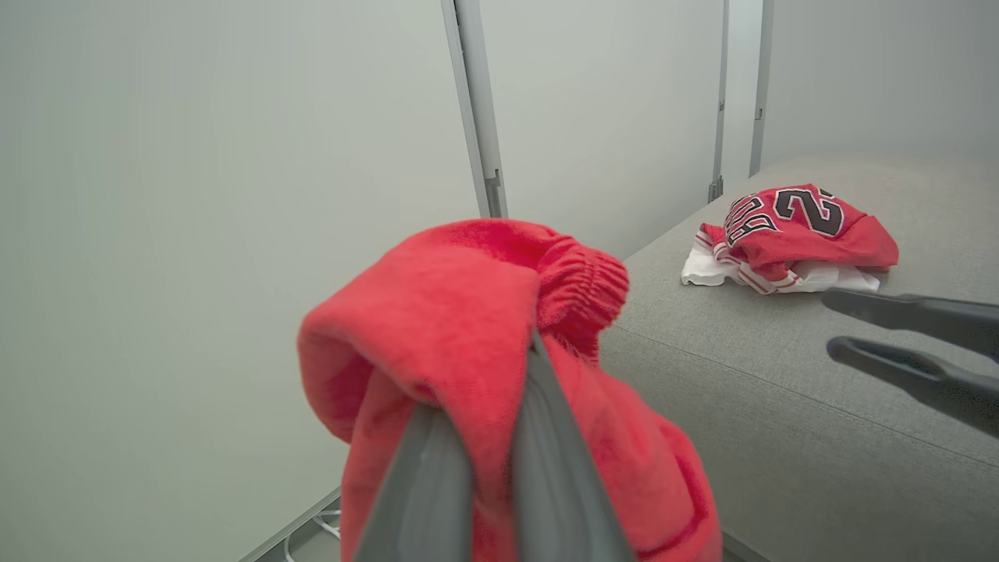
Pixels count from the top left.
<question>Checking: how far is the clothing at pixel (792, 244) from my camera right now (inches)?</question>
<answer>Approximately 15.6 in.</answer>
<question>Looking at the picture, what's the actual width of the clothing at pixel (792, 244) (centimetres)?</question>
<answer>Roughly 12.1 cm.</answer>
